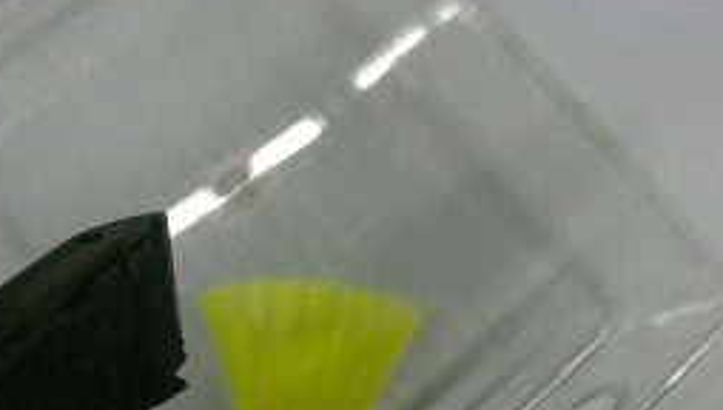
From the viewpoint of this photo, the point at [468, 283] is 22.1 cm away.
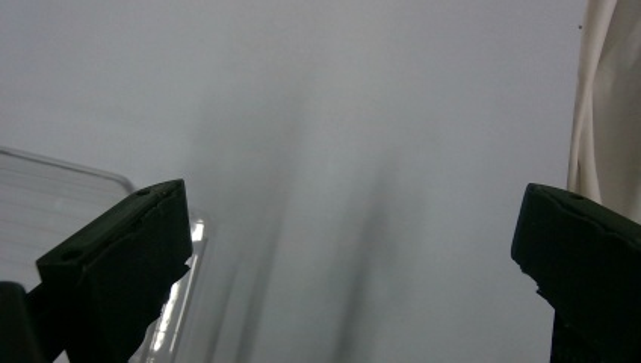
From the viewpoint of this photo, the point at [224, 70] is 21.0 cm away.
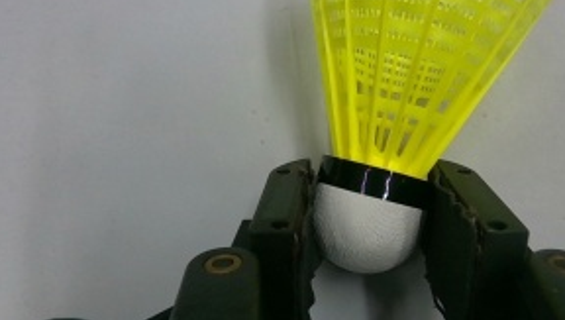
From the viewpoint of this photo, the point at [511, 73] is 11.6 cm away.
